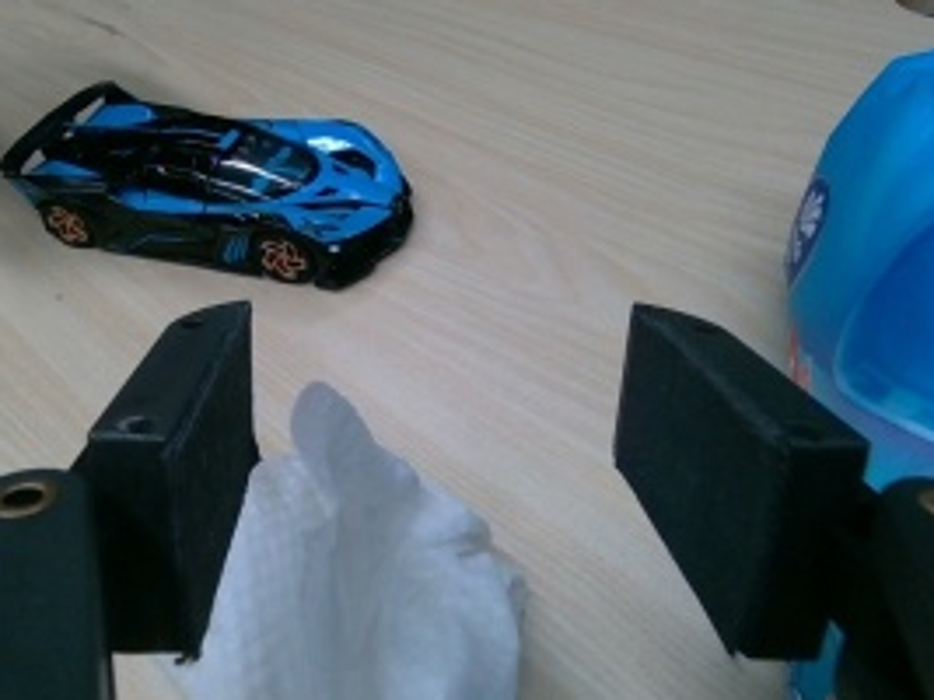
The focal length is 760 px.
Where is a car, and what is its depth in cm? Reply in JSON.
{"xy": [257, 197], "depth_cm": 26.1}
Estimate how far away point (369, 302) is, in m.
0.249
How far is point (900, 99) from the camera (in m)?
0.180
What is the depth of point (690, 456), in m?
0.084
